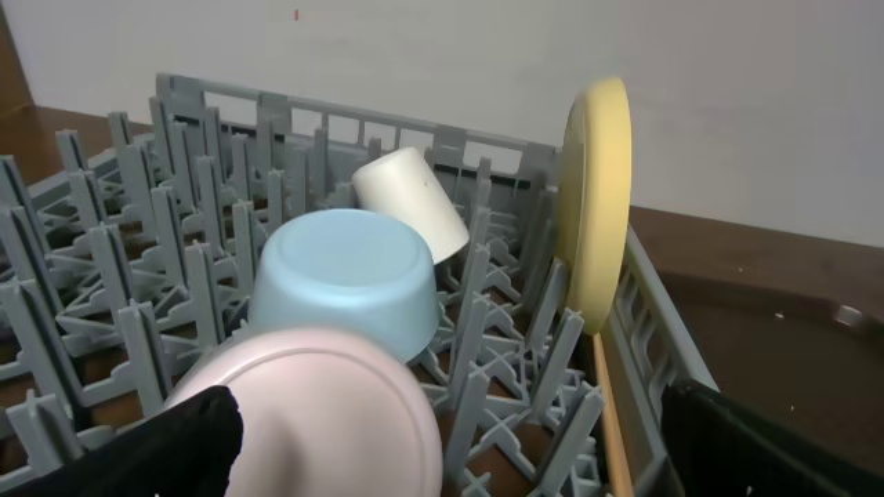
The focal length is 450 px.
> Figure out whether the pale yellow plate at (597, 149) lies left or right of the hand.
right
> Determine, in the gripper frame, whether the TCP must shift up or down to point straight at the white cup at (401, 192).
down
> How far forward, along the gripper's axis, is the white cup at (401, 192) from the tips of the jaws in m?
0.243 metres
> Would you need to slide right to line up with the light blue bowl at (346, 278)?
no
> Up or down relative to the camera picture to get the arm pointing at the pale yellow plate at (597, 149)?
up
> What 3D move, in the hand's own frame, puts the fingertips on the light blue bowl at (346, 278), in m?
left 0.053 metres / down 0.046 metres / forward 0.136 metres
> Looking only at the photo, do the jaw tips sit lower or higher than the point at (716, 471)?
higher
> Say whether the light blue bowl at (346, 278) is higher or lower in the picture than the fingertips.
higher
